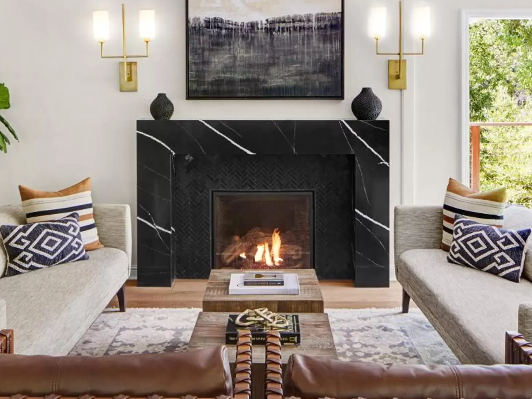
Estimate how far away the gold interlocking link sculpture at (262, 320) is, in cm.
256.8
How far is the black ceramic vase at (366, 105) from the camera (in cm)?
414.5
